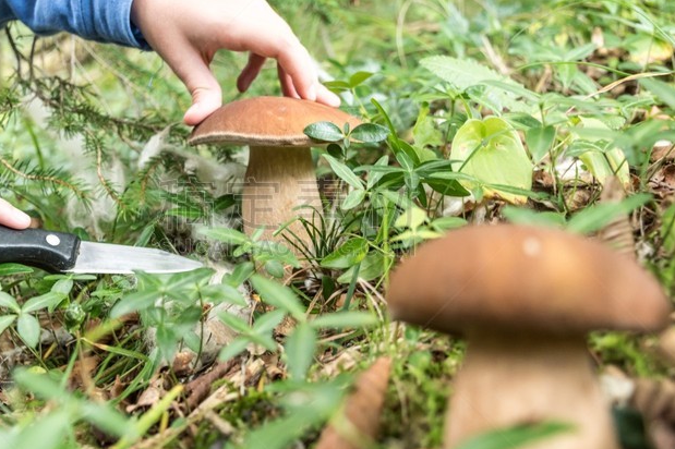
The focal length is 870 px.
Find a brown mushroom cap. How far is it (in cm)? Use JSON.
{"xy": [525, 283], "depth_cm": 27.3}
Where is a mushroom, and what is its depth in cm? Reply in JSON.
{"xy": [529, 344], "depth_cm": 30.0}
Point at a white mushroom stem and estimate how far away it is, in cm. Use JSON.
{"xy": [534, 398], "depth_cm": 29.7}
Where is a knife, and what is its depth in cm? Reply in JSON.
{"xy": [56, 251], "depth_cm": 54.2}
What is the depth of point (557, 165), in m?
0.613
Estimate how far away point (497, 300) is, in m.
0.274
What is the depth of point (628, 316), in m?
0.277
